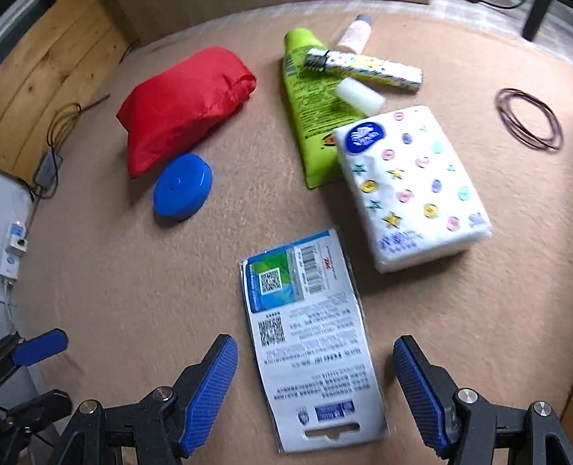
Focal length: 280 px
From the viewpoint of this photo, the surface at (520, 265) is 10.2cm away.
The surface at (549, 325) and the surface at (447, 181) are 9.3cm apart.
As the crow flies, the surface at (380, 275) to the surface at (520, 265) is 7.7cm.
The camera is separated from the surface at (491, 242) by 11.2cm.
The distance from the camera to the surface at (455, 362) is 10.1cm.
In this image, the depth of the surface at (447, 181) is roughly 10.4cm.
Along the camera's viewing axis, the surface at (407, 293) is 12.1cm out.
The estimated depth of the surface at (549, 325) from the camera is 8.5cm.
